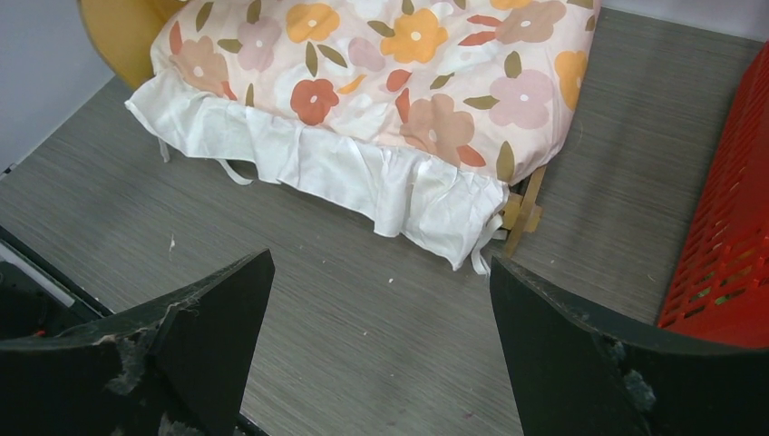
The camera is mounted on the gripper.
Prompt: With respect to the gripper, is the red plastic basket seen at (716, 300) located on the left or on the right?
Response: right

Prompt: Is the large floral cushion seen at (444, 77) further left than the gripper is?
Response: no

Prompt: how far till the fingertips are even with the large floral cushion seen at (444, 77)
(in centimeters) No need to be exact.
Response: about 26 cm

